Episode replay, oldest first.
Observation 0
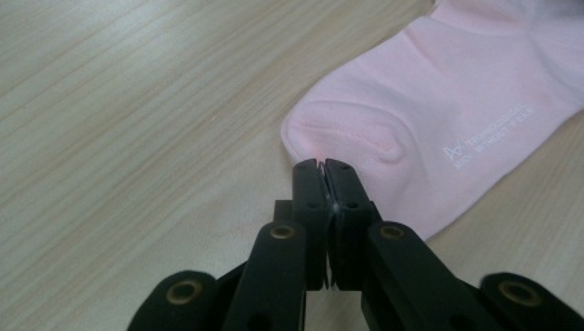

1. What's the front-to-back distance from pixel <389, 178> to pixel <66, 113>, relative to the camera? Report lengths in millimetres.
33 mm
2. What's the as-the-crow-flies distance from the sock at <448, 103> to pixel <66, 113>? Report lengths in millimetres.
172 mm
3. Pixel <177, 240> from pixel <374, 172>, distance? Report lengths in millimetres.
79 mm
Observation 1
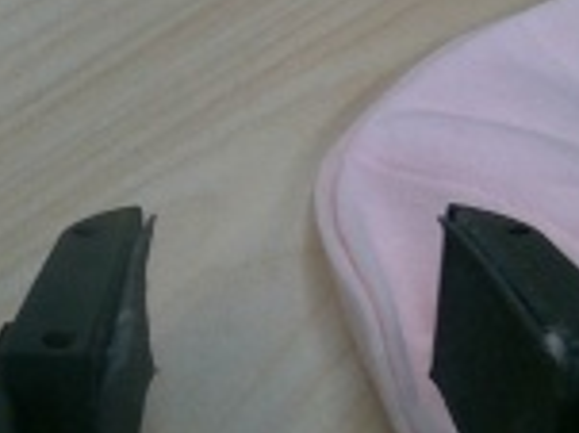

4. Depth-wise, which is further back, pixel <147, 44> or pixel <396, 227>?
Pixel <147, 44>
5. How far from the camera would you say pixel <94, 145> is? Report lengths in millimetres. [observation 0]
131 mm
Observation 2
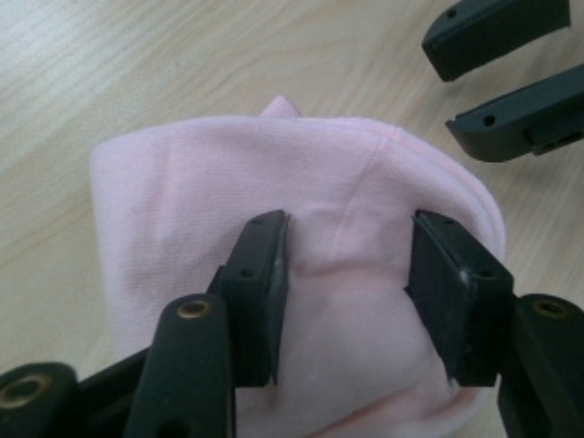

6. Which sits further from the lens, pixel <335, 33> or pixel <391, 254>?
Pixel <335, 33>
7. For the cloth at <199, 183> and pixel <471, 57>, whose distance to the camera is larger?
Pixel <471, 57>
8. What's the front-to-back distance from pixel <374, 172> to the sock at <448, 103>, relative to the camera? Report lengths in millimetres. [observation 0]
24 mm
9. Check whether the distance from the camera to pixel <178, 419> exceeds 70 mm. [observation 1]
Yes
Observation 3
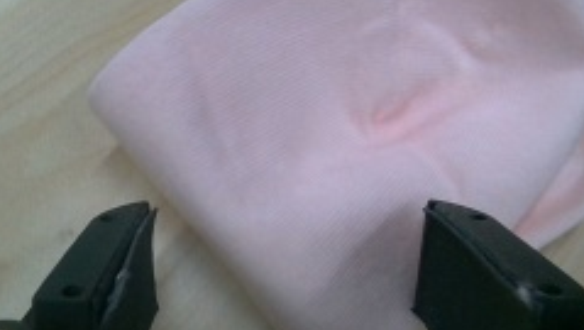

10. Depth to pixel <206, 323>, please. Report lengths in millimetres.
112 mm
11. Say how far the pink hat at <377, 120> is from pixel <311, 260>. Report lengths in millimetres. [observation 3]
32 mm
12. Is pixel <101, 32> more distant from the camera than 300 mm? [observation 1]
No
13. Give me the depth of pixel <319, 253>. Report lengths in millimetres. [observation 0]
78 mm
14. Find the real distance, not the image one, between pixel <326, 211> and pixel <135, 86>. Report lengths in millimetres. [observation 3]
39 mm
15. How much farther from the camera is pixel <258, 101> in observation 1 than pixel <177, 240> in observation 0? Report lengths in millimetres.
37 mm
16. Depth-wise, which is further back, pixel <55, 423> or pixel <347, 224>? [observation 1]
Pixel <347, 224>
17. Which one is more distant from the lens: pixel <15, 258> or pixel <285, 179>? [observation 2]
Pixel <15, 258>
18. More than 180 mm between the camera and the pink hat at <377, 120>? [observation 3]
No
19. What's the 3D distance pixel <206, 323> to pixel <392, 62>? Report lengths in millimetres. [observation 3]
66 mm
